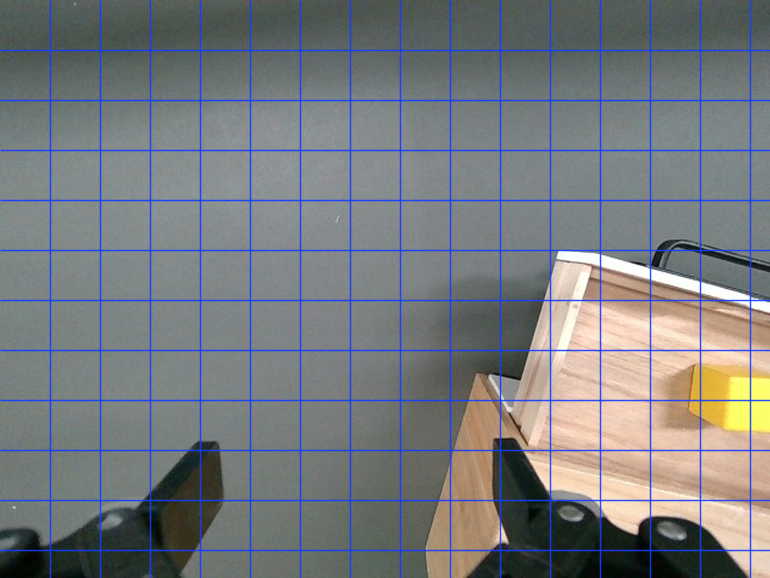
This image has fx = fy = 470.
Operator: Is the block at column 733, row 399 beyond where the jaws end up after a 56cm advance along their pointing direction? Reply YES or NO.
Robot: NO
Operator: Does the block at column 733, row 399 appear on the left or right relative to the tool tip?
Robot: right
